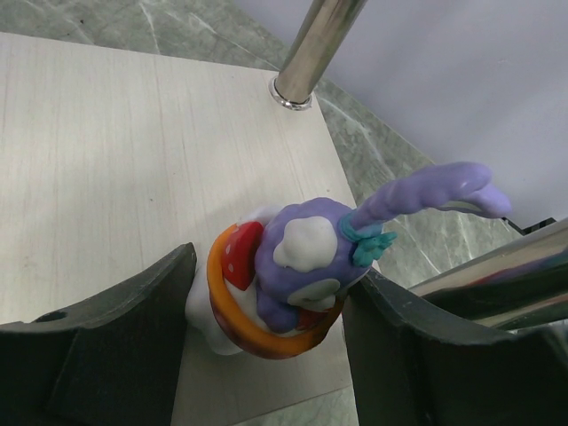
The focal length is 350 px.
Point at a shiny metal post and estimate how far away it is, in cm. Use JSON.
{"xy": [311, 44], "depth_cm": 19.6}
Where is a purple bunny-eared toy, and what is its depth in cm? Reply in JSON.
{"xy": [306, 257], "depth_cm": 9.1}
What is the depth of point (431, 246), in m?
0.312
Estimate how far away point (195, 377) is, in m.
0.132
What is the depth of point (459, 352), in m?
0.045
